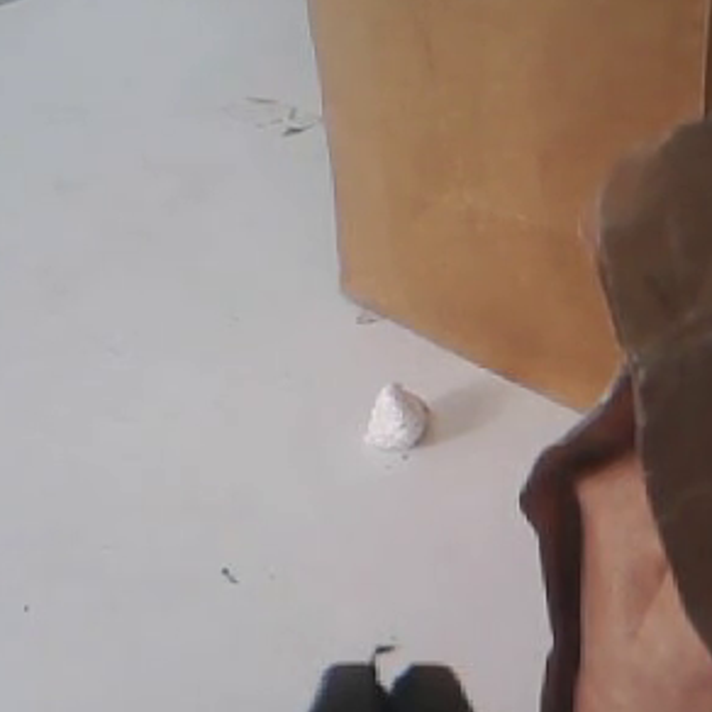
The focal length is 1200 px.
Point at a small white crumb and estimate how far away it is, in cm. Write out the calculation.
Pixel: (401, 418)
Edge pixels: (388, 451), (408, 391)
Span in pixels = sqrt((408 - 388)^2 + (451 - 391)^2) = 63 px
True span: about 1.9 cm
Distance from the camera = focal length * true span / span in pixels = 1200 * 1.9 / 63 = 36.2 cm
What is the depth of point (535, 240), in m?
0.33
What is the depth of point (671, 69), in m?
0.27
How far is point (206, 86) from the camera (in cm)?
56.8
